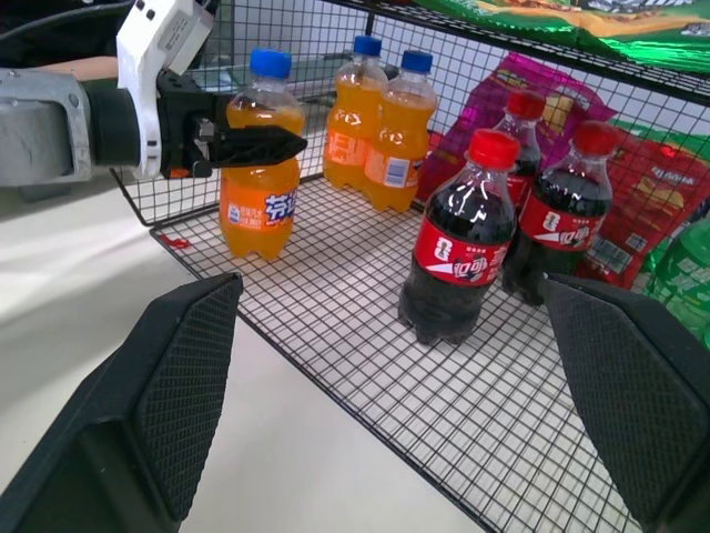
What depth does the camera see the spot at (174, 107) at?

0.259 metres.

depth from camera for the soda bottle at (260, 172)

0.322 metres.

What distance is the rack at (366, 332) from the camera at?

0.335 metres.

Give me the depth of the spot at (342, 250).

0.416 metres.

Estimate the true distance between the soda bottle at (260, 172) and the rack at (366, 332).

0.143 metres.

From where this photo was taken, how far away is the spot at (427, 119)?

0.430 metres.

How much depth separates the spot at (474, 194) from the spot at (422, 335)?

0.053 metres.

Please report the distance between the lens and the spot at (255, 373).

0.288 metres.

